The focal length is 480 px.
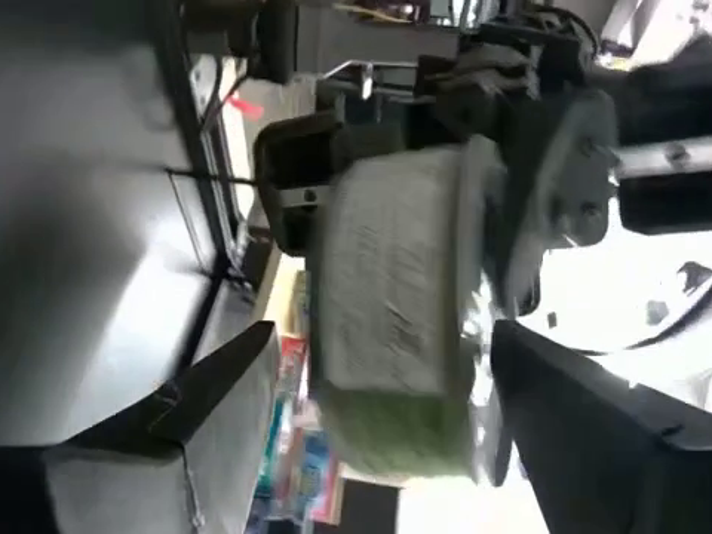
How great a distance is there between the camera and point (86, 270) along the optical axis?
0.40m

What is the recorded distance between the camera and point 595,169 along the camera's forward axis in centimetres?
16.2

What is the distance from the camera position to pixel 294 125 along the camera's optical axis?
0.671 feet

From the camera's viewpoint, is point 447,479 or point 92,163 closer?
point 447,479

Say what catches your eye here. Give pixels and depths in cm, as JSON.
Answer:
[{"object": "can", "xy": [396, 327], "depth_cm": 11.4}]

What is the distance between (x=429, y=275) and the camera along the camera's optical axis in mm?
114

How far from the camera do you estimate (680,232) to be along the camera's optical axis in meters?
0.18

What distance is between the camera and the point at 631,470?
63mm

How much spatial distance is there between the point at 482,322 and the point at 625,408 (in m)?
0.05

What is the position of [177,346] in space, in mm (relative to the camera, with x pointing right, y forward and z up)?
(-231, 621, -102)

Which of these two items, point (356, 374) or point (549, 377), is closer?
point (549, 377)

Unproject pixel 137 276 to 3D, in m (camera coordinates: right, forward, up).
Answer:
(-0.221, 0.485, -0.010)

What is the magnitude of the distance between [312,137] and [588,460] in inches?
6.56

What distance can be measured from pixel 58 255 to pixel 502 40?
345 mm

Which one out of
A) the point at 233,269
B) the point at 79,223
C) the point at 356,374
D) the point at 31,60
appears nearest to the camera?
the point at 356,374

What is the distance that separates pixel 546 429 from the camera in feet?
0.27

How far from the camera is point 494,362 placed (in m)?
0.11

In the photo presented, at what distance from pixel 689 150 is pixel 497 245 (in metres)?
0.10
